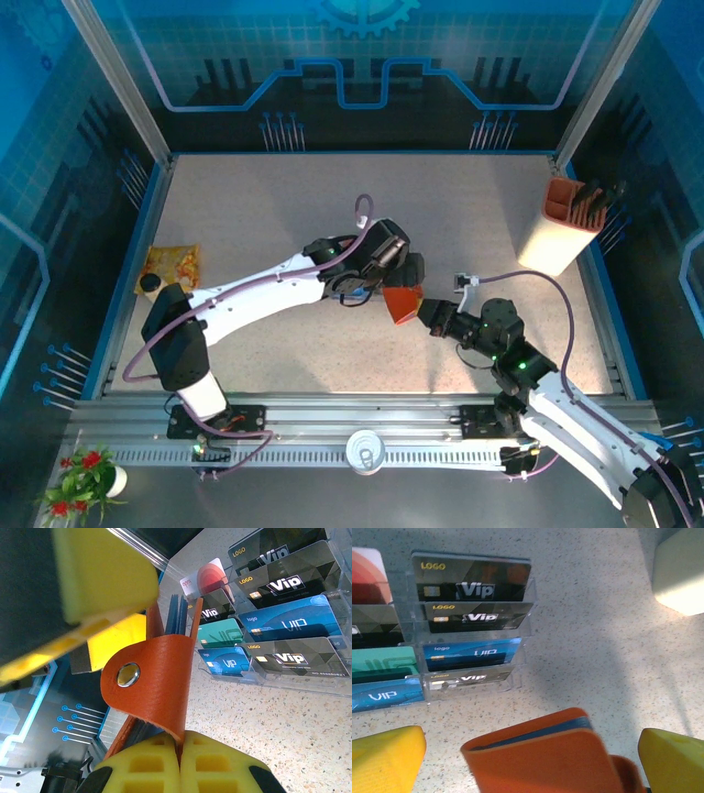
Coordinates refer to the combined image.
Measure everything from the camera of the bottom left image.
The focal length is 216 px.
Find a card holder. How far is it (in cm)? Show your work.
Location: (159, 677)
Edges: (102, 671), (189, 683)
Apparent span = sqrt((189 - 102)^2 + (683 - 671)^2) = 88 px
Physical span: about 3.5 cm
Distance from the camera = focal length * physical span / apparent span = 216 * 3.5 / 88 = 8.6 cm
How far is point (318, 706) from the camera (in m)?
0.197
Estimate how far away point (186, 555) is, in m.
0.695
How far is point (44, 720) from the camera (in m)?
0.690
